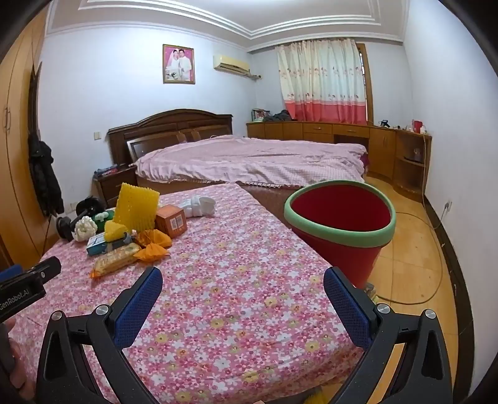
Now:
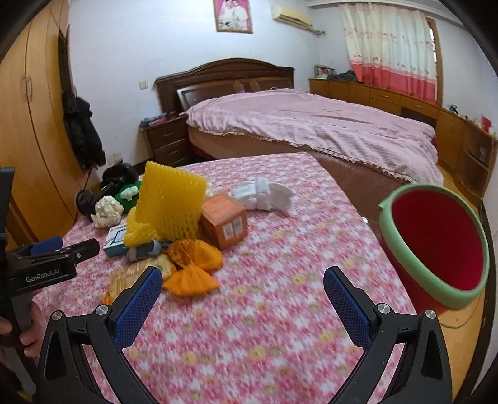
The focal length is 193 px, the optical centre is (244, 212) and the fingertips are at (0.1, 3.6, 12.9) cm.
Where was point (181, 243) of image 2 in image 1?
[145, 232]
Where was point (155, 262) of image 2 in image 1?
[127, 246]
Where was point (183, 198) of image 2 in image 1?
[144, 205]
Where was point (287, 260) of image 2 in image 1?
[213, 237]
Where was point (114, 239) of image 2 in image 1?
[94, 242]
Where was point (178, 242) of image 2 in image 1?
[143, 232]
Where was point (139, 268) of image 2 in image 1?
[116, 251]
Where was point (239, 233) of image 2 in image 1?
[181, 227]
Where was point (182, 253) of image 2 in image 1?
[145, 237]
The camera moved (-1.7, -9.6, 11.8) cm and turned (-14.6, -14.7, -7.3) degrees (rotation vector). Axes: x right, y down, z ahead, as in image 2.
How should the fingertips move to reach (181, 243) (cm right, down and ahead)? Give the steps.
Same point in image 1: (145, 232)
Lens distortion: large, but it mostly cancels out here
With the camera's turn undone = (145, 232) rotated by (14.6, 14.7, 7.3) degrees = (202, 174)
Disparity in y = 174 - 243 = -69 px
Pixels from centre = 174 - 212 = -38 px
Depth = (focal length * move down - pixels from centre * move ahead) / disparity = (193 * (-9.6) - (-38) * 11.8) / (-69) = (-1852.8 - (-448.4)) / (-69) = -1404.4 / (-69) = 20.4 cm
Right of the camera ≈ -7.0 cm
Down from the camera ≈ 3.4 cm
Offset = (right, down, depth) - fingertips = (-7.0, 3.4, 20.4) - (0.1, 3.6, 12.9) = (-7.1, -0.2, 7.5) cm
If I closed now, would that point be between the fingertips? no
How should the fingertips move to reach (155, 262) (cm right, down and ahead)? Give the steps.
Same point in image 1: (127, 246)
Lens distortion: large, but it mostly cancels out here
With the camera's turn undone = (127, 246) rotated by (14.6, 14.7, 7.3) degrees = (187, 185)
Disparity in y = 185 - 262 = -77 px
Pixels from centre = 185 - 212 = -27 px
Depth = (focal length * move down - pixels from centre * move ahead) / disparity = (193 * (-9.6) - (-27) * 11.8) / (-77) = (-1852.8 - (-318.6)) / (-77) = -1534.2 / (-77) = 19.9 cm
Right of the camera ≈ -10.2 cm
Down from the camera ≈ 5.7 cm
Offset = (right, down, depth) - fingertips = (-10.2, 5.7, 19.9) - (0.1, 3.6, 12.9) = (-10.3, 2.1, 7.0) cm
If I closed now, would that point be between the fingertips? no
